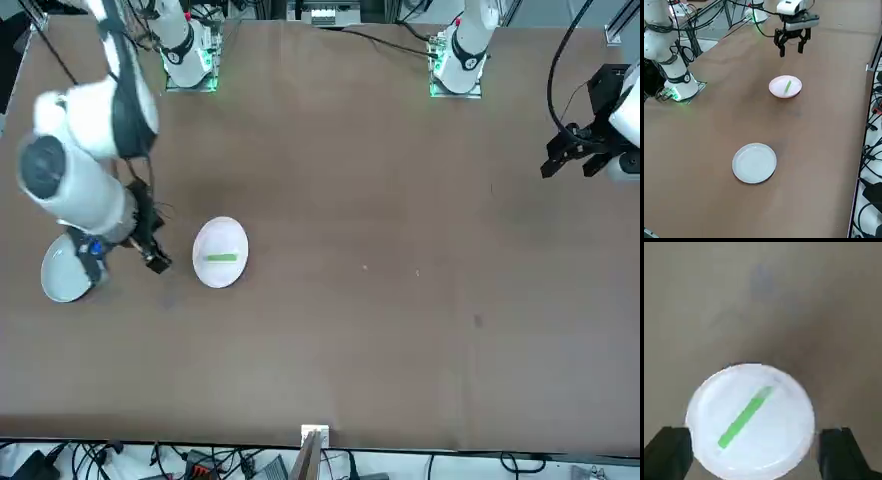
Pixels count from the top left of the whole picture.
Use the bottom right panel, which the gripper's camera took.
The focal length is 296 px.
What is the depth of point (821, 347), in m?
0.436
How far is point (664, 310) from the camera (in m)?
0.416
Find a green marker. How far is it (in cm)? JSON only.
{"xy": [745, 417], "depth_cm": 43.2}
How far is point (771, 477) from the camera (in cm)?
44.3
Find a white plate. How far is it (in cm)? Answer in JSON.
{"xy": [784, 429], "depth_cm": 43.7}
